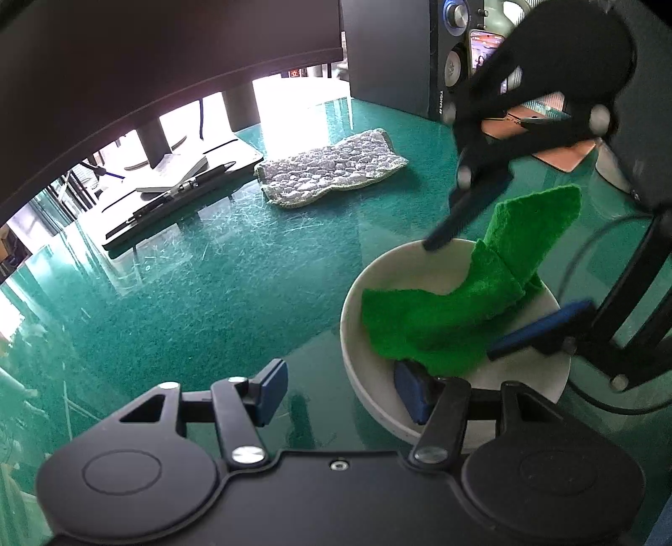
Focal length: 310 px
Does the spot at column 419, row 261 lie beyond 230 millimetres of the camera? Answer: No.
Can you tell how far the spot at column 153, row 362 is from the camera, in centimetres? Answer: 19.0 centimetres.
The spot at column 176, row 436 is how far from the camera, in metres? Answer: 0.062 metres.
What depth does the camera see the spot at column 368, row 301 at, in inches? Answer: 6.0 inches.
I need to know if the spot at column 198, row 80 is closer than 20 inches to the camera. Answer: Yes.
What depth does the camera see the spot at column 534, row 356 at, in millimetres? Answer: 141 millimetres.
